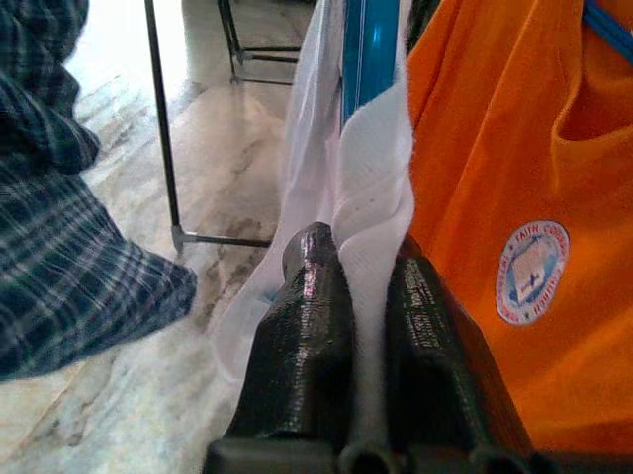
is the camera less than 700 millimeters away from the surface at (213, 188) Nope.
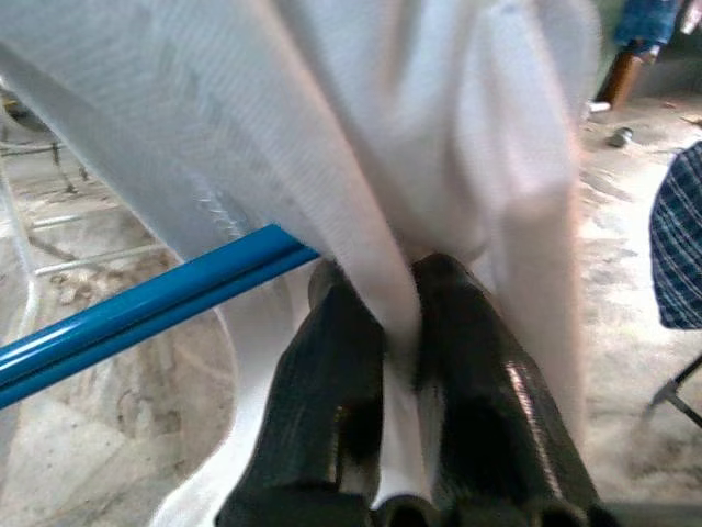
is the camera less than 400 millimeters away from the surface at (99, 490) Nope.
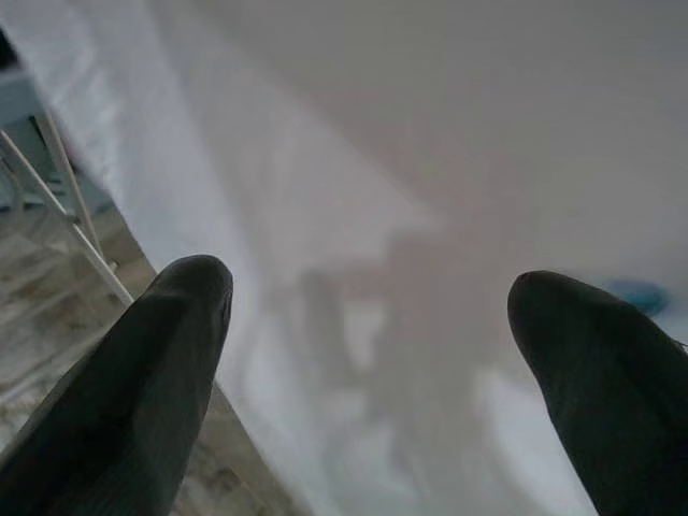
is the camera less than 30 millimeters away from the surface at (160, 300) Nope.
